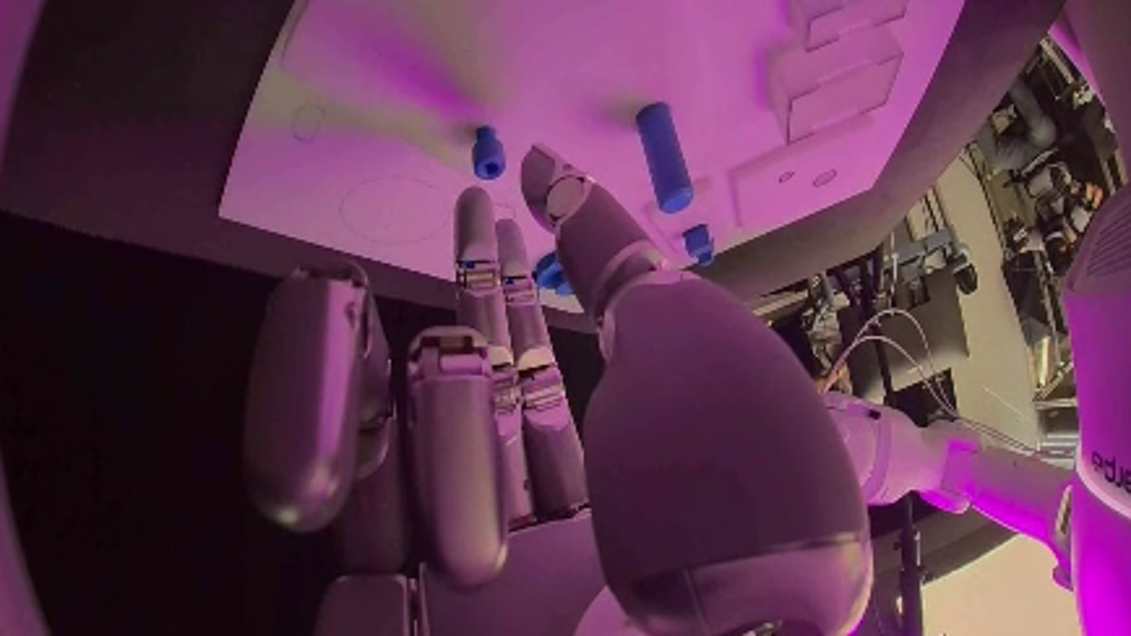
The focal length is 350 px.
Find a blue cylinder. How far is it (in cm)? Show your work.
Pixel: (660, 144)
Edge pixels: (649, 105), (679, 210)
Apparent size = √((679 - 649)² + (210 - 105)²) = 109 px
Real size ≈ 4.1 cm
Distance = focal length × real size / apparent size = 350 × 4.1 / 109 = 13.2 cm
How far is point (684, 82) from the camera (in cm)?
14.9
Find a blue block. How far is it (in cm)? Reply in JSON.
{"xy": [488, 155], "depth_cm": 12.7}
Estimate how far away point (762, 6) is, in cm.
11.5
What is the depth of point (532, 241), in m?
0.250
